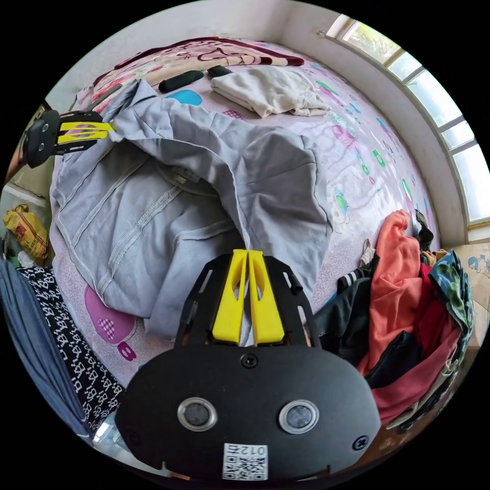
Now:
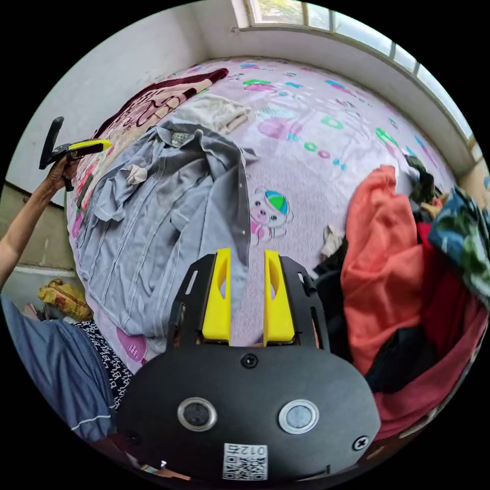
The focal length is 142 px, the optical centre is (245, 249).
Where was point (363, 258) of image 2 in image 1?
[390, 273]
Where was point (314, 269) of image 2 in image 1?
[354, 272]
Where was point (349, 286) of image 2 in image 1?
[379, 291]
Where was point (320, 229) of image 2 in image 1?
[363, 240]
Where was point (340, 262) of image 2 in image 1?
[372, 271]
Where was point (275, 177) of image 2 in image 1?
[341, 180]
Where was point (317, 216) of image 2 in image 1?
[363, 228]
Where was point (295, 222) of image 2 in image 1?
[349, 226]
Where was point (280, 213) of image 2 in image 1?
[342, 212]
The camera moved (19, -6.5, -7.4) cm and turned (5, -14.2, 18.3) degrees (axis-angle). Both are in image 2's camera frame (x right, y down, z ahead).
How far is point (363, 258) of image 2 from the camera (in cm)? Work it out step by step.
Same point in image 1: (390, 273)
Lens distortion: too large to triangulate
Depth ~ 22.0 cm
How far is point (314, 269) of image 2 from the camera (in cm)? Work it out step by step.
Same point in image 1: (354, 272)
Lens distortion: too large to triangulate
Depth ~ 28.7 cm
